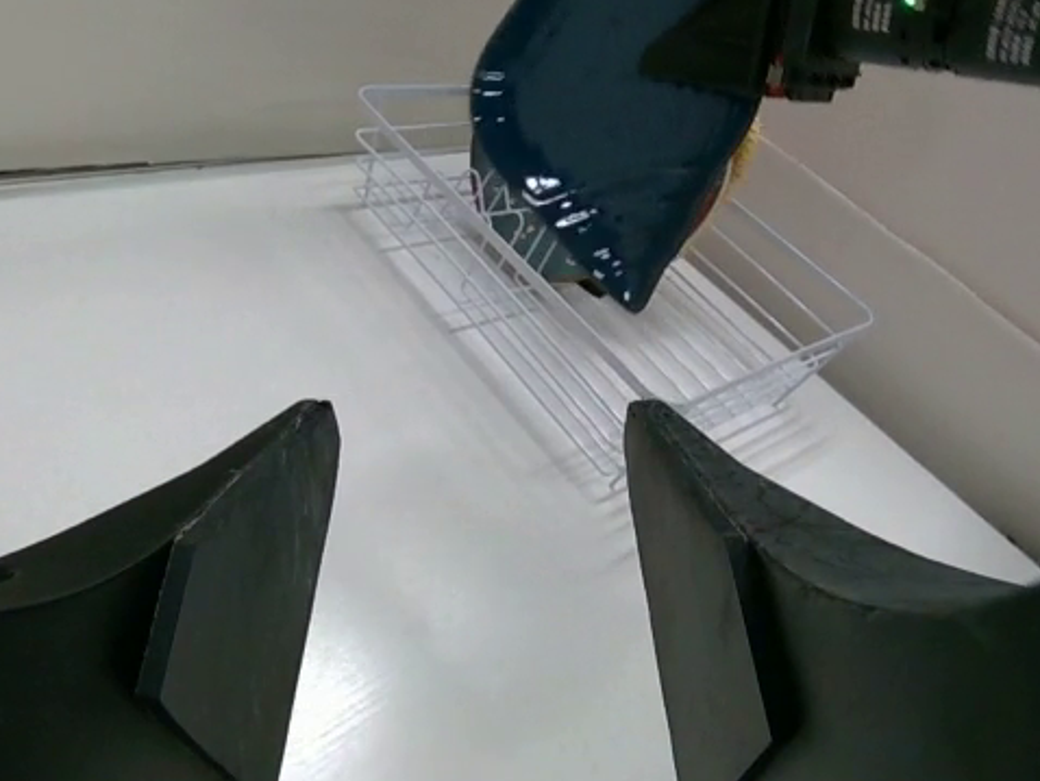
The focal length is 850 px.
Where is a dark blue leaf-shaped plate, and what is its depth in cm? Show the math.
Pixel: (618, 155)
Edges: (494, 33), (731, 152)
Size in pixels = sqrt((731 - 494)**2 + (152 - 33)**2) = 265 px
Physical size ~ 15.2 cm
Depth = focal length * physical size / size in pixels = 850 * 15.2 / 265 = 48.8 cm
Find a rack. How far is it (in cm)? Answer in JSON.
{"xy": [745, 320], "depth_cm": 89.5}
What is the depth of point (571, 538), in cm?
58.8
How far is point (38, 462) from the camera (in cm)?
49.0
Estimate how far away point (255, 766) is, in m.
0.10
